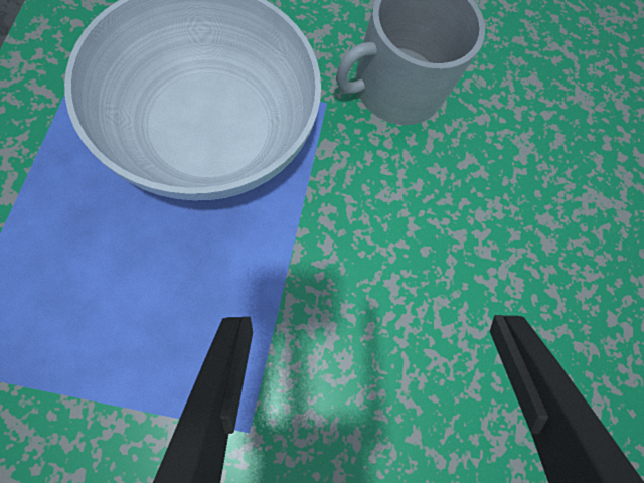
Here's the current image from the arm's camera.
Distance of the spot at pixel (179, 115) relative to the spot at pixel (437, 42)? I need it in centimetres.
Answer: 25 centimeters
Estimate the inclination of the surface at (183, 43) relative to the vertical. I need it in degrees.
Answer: 40 deg
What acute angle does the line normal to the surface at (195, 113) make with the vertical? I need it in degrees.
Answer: 0 deg
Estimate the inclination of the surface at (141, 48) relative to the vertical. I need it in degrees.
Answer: 34 deg
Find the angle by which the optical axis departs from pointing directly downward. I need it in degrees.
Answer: 18 deg
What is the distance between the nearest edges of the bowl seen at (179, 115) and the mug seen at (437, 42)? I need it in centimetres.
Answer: 2 centimeters
